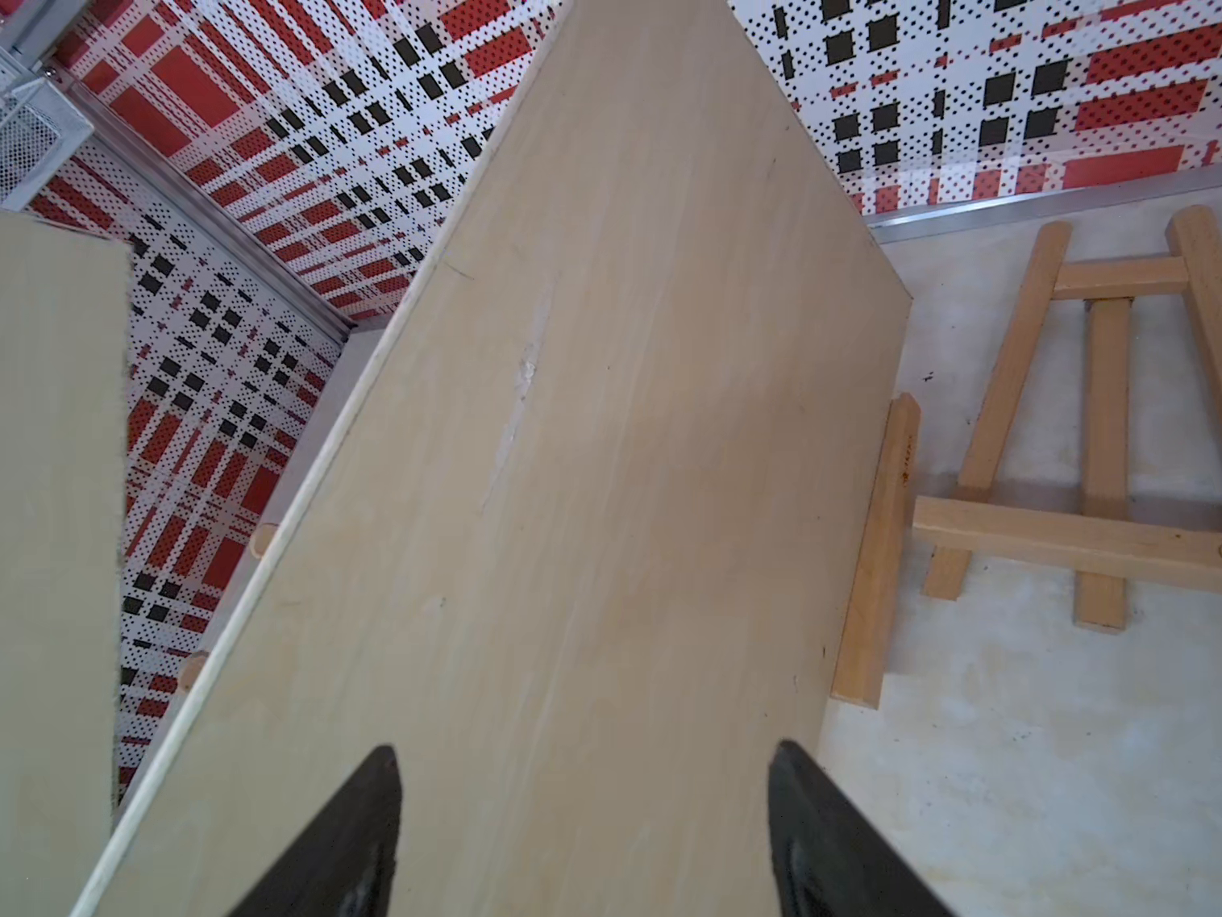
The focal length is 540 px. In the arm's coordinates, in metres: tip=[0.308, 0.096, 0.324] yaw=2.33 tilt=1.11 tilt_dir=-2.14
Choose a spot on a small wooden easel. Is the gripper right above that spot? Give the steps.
Small wooden easel: at (1181, 559)
Going straight down, the gripper lands at: (801, 848)
Offset right in the image ≈ 0.215 m
Offset up in the image ≈ 0.112 m
Image right, in the arm's axes = (cos(yaw), sin(yaw)) = (cos(2.33), sin(2.33)) = (-0.688, 0.725)
Image up, in the arm's axes = (-sin(yaw), cos(yaw)) = (-0.725, -0.688)
Move = offset right × image right + offset up × image up = 0.215 × (-0.688, 0.725) + 0.112 × (-0.725, -0.688) = (-0.229, 0.079) m
Goal = tip + move = (0.308, 0.096) + (-0.229, 0.079) = (0.079, 0.175) m
Length of the move = √((-0.229)² + 0.079²) = 0.242 m
Lined up (within 0.02 m)? 0.242 ≥ 0.02, so no
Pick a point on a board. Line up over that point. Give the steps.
Board: at (558, 569)
Going straight down, the gripper lands at: (801, 848)
Offset right in the image ≈ -0.044 m
Offset up in the image ≈ 0.079 m
Image right, in the arm's axes = (cos(yaw), sin(yaw)) = (cos(2.33), sin(2.33)) = (-0.688, 0.725)
Image up, in the arm's axes = (-sin(yaw), cos(yaw)) = (-0.725, -0.688)
Move = offset right × image right + offset up × image up = -0.044 × (-0.688, 0.725) + 0.079 × (-0.725, -0.688) = (-0.027, -0.086) m
Goal = tip + move = (0.308, 0.096) + (-0.027, -0.086) = (0.281, 0.010) m
Length of the move = √((-0.027)² + (-0.086)²) = 0.090 m
Lined up before the move (within 0.02 m)? 0.090 ≥ 0.02, so no
